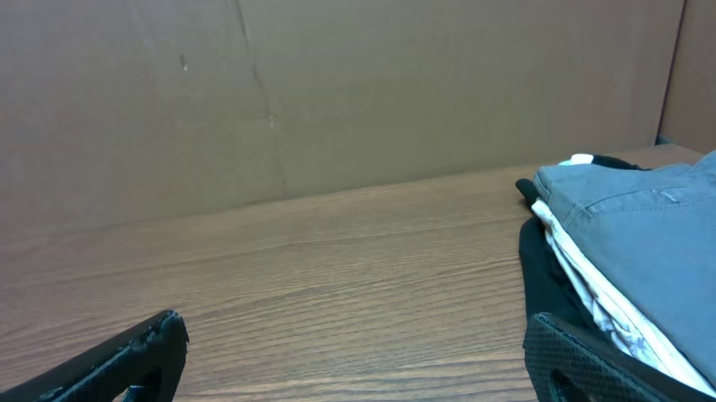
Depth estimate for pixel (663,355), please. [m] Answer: 0.223
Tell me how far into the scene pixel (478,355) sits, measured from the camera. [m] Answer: 0.296
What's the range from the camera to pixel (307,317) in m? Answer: 0.367
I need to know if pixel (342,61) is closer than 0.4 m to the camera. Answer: No.
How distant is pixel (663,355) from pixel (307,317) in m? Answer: 0.281
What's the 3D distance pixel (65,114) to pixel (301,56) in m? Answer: 0.383
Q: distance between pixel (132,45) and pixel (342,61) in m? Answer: 0.307
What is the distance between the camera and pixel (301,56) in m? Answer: 0.547
